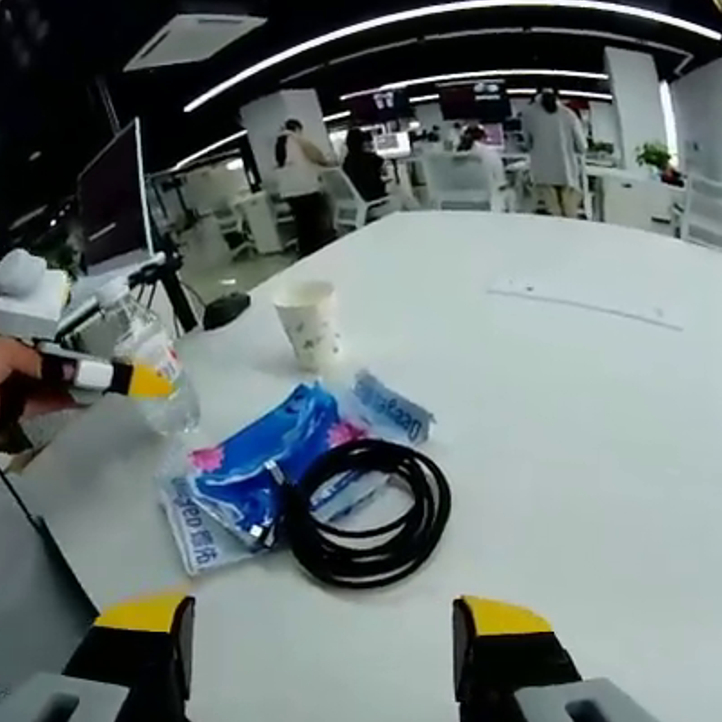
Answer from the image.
Operator: The bottle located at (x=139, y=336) stays put; if you carried the paper cup there, would you move it right or left across the image? Return JSON.
Robot: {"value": "left"}
Operator: Is the 4 centimeters opening of the gripper too small for the paper cup? Return JSON.
Robot: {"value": true}
